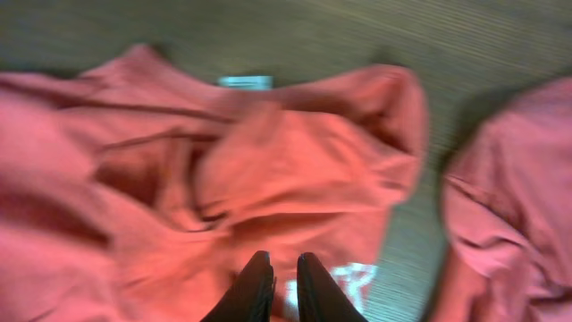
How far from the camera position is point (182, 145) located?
0.20m

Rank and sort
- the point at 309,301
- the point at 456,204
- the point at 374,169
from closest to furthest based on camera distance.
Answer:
the point at 309,301
the point at 374,169
the point at 456,204

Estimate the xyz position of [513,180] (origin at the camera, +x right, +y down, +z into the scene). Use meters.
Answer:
(0.178, 0.016, 0.223)

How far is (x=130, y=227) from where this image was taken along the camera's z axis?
18.2cm

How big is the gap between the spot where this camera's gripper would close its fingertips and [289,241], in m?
0.12

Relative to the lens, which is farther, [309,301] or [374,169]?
[374,169]

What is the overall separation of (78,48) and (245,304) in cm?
26.0

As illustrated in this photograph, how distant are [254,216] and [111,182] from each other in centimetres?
10.1

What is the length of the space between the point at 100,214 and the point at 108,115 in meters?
0.07

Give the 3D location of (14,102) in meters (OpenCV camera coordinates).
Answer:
(-0.195, -0.042, 0.209)

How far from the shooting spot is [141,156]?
0.20 metres

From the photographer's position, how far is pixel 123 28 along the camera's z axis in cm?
22.8

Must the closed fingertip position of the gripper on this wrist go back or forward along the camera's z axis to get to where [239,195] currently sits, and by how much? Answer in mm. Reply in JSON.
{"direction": "forward", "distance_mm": 98}

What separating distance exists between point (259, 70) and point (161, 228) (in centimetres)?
13.5

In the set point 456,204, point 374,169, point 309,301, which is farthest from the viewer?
point 456,204

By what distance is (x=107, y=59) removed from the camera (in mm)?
229

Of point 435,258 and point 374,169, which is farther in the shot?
point 435,258

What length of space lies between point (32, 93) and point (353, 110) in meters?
0.24

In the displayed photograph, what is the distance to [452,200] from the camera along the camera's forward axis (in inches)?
8.44

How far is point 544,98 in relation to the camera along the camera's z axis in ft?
0.72

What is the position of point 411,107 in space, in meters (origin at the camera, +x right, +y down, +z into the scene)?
(0.086, -0.035, 0.194)

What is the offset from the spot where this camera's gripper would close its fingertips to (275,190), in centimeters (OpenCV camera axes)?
(-0.5, -1.3, 10.7)

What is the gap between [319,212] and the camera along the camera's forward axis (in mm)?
205

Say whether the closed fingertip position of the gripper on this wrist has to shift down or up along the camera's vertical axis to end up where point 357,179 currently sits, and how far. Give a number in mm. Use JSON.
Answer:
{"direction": "up", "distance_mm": 22}

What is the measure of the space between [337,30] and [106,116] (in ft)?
0.60

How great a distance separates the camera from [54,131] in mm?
209

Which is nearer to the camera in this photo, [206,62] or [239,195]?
[239,195]
